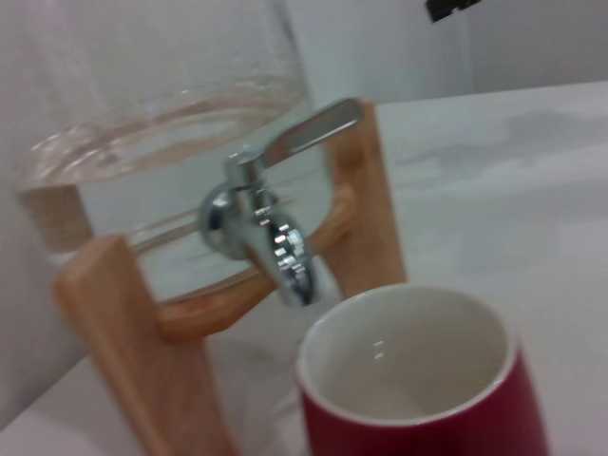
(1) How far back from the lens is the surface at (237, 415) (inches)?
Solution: 12.8 inches from the camera.
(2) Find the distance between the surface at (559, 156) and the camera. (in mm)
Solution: It's 523 millimeters away.
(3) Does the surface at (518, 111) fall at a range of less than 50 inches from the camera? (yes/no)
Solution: Yes
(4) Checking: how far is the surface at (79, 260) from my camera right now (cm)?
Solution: About 21.0 centimeters from the camera.
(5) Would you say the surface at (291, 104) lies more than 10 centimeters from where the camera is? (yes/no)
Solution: Yes
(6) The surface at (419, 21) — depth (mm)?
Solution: Close to 973 millimeters.
